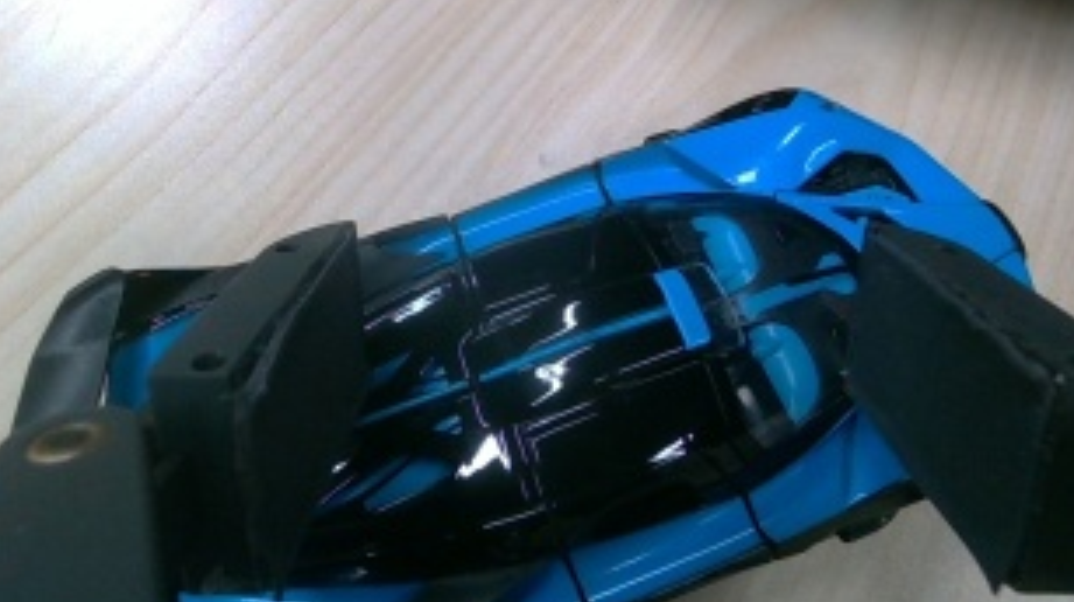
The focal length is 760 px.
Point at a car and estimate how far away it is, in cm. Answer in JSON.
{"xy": [613, 442], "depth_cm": 8.5}
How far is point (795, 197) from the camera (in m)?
0.10
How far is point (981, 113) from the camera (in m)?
0.15
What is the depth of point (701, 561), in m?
0.09
